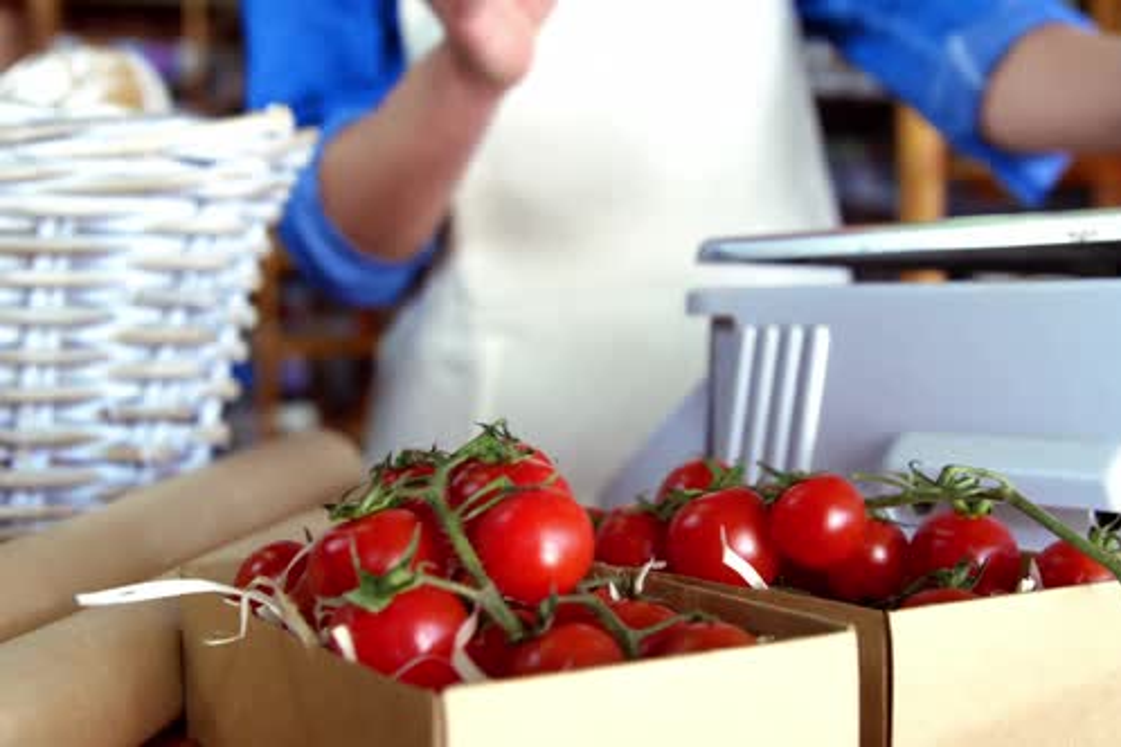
- depth to the bunch of tomatoes on vine located at (854, 536) (mm): 685
- further back: the red cherry tomato located at (406, 635) or the spot at pixel (964, 565): spot at pixel (964, 565)
- foreground pick, the spot at pixel (757, 322) vs the red tomato cluster located at (464, 572): red tomato cluster located at (464, 572)
- nearer the camera, the spot at pixel (802, 543) or the spot at pixel (111, 291): spot at pixel (802, 543)
- dist the red tomato cluster located at (464, 572) to the bunch of tomatoes on vine located at (854, 536) (mm): 132
